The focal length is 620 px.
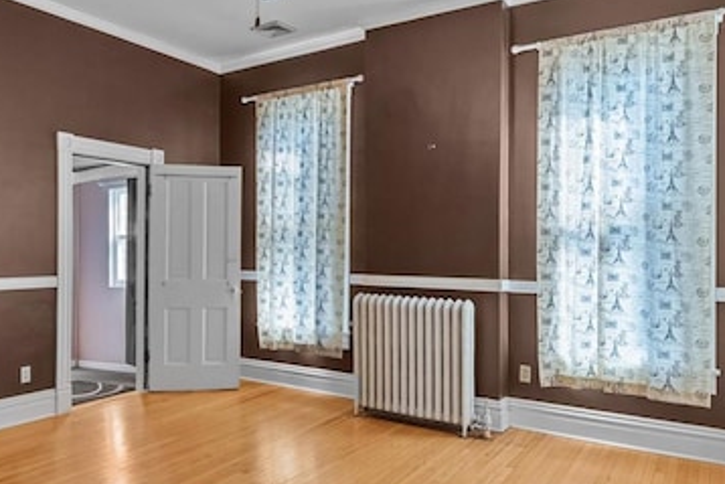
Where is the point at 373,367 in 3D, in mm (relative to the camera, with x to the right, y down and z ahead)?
(60, 959, 4766)

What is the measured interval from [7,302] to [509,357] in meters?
3.65

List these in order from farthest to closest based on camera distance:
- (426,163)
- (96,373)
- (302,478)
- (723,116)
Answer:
(96,373)
(426,163)
(723,116)
(302,478)

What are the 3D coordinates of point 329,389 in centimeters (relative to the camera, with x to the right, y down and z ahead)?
(-32, 131, 546)

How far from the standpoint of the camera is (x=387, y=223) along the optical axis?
5002 mm

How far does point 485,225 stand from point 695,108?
1404mm

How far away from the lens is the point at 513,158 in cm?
472

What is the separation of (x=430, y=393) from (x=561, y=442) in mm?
890

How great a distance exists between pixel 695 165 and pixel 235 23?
342cm

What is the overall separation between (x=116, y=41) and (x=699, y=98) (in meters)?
4.21

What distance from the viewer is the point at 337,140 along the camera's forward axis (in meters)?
5.39

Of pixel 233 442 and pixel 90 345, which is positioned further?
pixel 90 345

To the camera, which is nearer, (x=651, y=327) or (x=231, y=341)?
(x=651, y=327)

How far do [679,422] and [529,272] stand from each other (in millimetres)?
1276

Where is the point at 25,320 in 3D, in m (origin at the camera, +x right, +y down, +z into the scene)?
(-2.47, 0.58, 4.18)

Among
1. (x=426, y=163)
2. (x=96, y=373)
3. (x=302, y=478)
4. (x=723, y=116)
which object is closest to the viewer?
(x=302, y=478)

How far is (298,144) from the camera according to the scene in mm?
5576

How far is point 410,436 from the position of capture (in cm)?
435

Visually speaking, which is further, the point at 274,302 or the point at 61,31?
the point at 274,302

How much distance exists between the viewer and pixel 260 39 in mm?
5475

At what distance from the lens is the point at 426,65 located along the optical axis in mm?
4906

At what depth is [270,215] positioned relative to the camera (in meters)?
5.65

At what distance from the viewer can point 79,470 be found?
3323 millimetres
